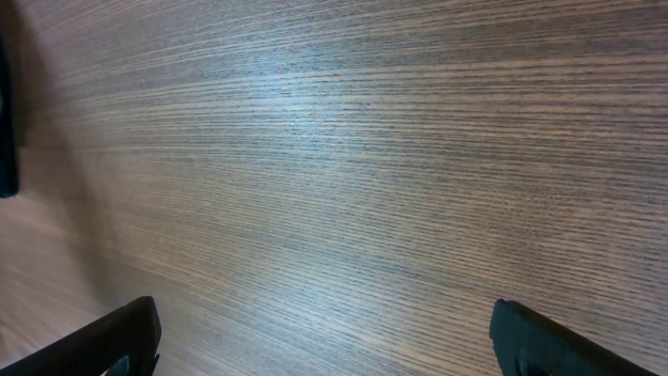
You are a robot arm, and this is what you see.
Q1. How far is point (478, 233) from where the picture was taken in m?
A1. 0.152 meters.

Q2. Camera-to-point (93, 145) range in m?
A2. 0.308 meters.

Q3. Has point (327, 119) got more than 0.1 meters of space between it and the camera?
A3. Yes.

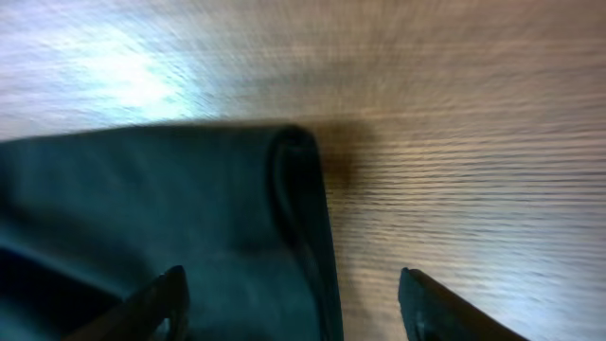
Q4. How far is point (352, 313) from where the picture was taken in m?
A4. 0.142 meters.

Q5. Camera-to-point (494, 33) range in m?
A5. 0.100 meters.

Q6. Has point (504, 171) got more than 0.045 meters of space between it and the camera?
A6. Yes.

